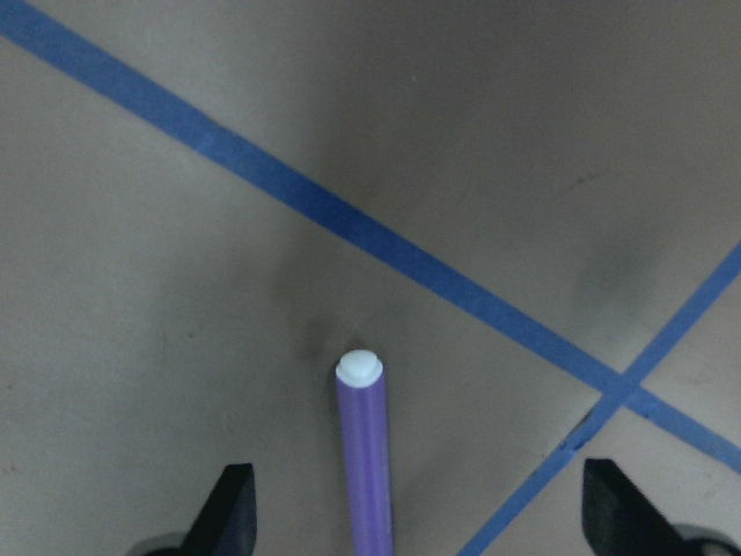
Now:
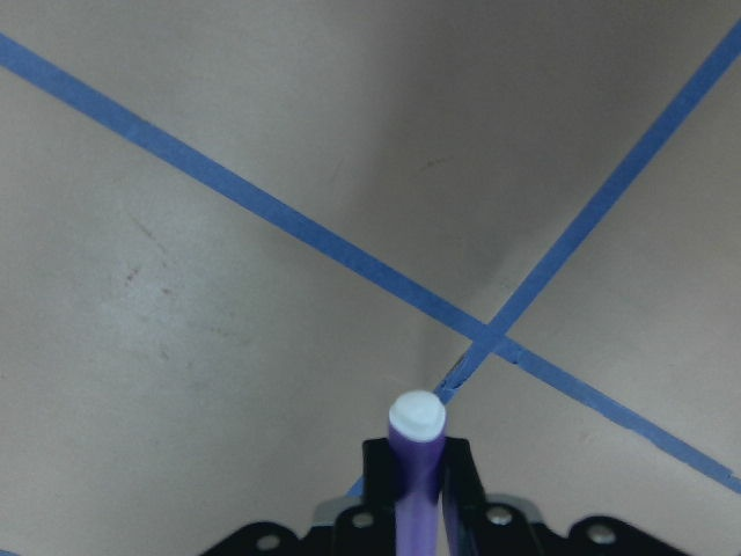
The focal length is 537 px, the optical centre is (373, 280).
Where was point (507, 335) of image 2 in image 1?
[642, 385]
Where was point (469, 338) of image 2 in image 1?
[599, 390]
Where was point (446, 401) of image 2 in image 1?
[564, 464]
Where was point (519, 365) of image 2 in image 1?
[651, 419]
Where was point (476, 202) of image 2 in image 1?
[627, 228]
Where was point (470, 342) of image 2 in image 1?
[600, 394]
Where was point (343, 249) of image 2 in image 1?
[463, 290]
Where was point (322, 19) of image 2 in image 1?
out of view
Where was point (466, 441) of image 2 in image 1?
on the gripper
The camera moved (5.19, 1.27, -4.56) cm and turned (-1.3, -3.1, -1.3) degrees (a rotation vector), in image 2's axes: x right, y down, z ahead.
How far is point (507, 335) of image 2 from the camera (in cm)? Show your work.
Match in image 1: (642, 385)
Lens distortion: small
With the camera's turn undone = (642, 385) rotated by (1.3, 3.1, 1.3) degrees = (676, 382)
Disparity in x = 676 - 507 = 169 px
Pixels from centre = 676 - 373 = 303 px
Depth = (focal length * move right - pixels from centre * move ahead) / disparity = (537 * 5.19 - 303 * (-4.56)) / 169 = (2787.03 - (-1381.68)) / 169 = 4168.71 / 169 = 24.7 cm
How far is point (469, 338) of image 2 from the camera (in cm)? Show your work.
Match in image 1: (599, 390)
Lens distortion: small
With the camera's turn undone = (599, 390) rotated by (1.3, 3.1, 1.3) degrees = (630, 385)
Disparity in x = 630 - 469 = 161 px
Pixels from centre = 630 - 373 = 257 px
Depth = (focal length * move right - pixels from centre * move ahead) / disparity = (537 * 5.19 - 257 * (-4.56)) / 161 = (2787.03 - (-1171.92)) / 161 = 3958.95 / 161 = 24.6 cm
